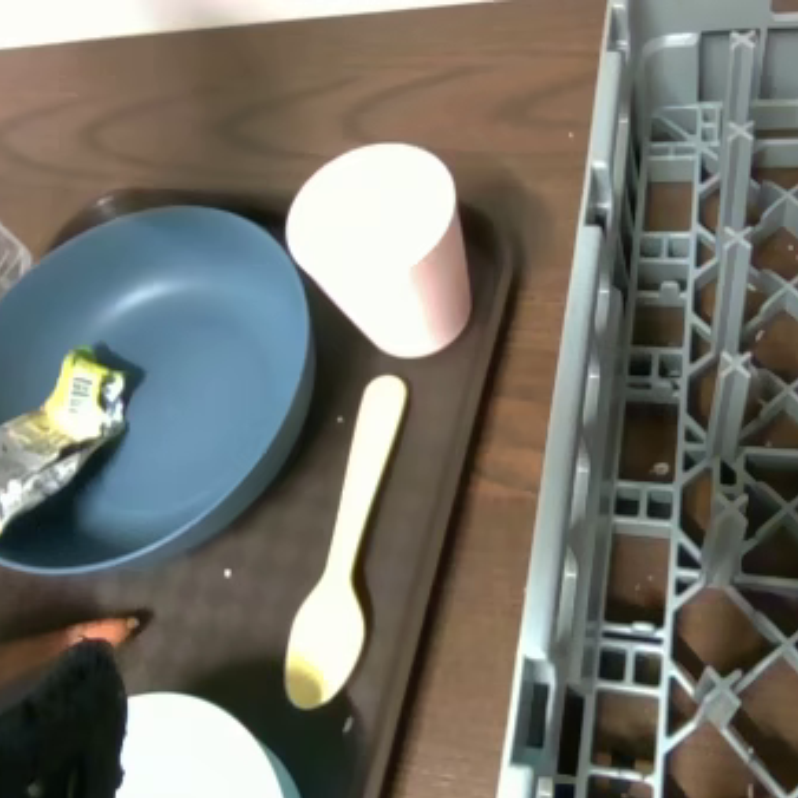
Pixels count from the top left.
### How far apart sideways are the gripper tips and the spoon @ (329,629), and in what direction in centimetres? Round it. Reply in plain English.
Looks like 7 centimetres to the left.

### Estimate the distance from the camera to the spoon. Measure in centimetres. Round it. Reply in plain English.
I'd say 33 centimetres.

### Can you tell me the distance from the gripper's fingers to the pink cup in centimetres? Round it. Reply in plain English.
About 29 centimetres straight-line.

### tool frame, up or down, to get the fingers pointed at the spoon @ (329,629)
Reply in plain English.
The gripper should go down.

